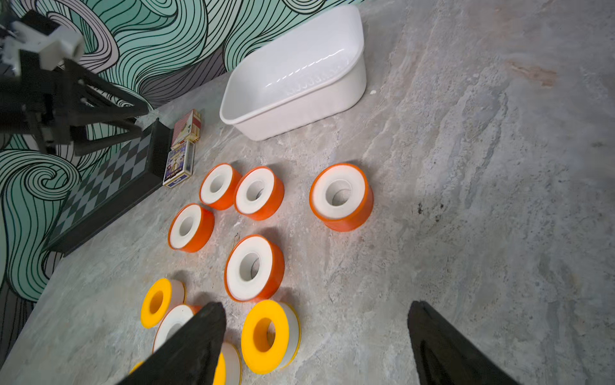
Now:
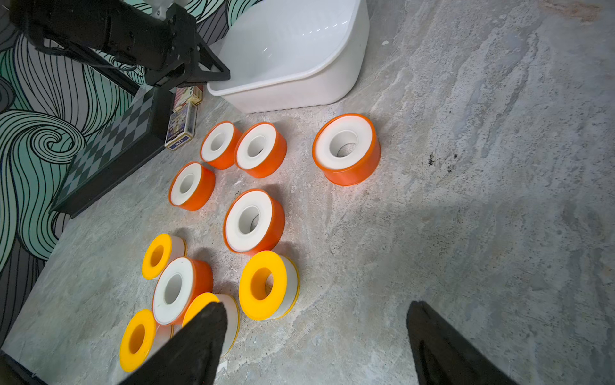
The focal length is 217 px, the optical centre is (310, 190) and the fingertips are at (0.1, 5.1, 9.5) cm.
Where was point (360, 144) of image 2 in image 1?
[354, 194]
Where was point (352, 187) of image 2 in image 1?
[348, 233]
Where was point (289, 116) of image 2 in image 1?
[286, 158]
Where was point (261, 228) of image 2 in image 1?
[262, 277]
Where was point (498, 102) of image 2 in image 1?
[476, 156]
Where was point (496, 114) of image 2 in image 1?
[476, 167]
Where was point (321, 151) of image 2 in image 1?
[318, 200]
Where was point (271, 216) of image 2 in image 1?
[271, 263]
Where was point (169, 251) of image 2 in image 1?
[169, 298]
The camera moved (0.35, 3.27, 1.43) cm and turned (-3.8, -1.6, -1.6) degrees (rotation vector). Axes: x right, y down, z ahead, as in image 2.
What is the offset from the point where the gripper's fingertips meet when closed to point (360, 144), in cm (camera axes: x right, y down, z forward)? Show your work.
Match in image 1: (354, 194)
Lens distortion: small, but non-square pixels can throw off triangulation
Depth by eye ≈ 21.3 cm
Right of the camera ≈ 4.9 cm
Down from the camera ≈ -4.2 cm
From the fingertips = (right, down, depth) - fingertips = (4.9, -4.2, 21.3) - (0.1, 5.1, 9.5) = (4.8, -9.3, 11.8) cm
Between the fingers? no
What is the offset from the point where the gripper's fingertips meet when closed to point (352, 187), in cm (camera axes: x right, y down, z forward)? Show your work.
Match in image 1: (348, 233)
Lens distortion: small, but non-square pixels can throw off triangulation
Depth by eye ≈ 22.5 cm
Right of the camera = (x - centre x) × depth / focal length = (352 - 310) × 22.5 / 217 = 4.4 cm
Down from the camera = (y - centre y) × depth / focal length = (187 - 190) × 22.5 / 217 = -0.3 cm
From the fingertips = (right, down, depth) - fingertips = (4.4, -0.3, 22.5) - (0.1, 5.1, 9.5) = (4.3, -5.4, 13.0) cm
Between the fingers? no
